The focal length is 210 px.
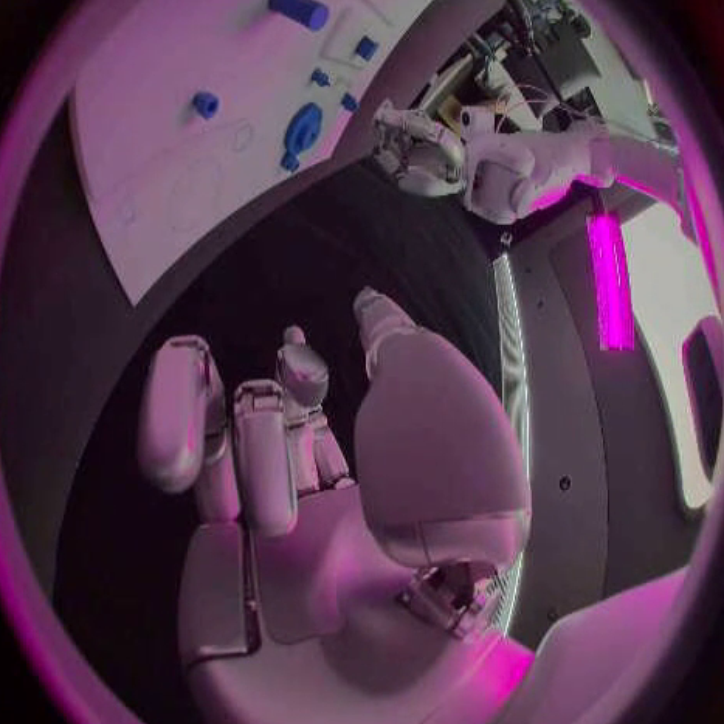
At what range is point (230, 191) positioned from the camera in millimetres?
179

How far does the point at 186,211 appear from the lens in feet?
0.449

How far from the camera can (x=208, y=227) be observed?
18.4 centimetres

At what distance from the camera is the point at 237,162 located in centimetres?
15.7

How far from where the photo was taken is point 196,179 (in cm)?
12.2

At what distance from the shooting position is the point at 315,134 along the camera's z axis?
0.207 meters

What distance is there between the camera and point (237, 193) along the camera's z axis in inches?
7.65
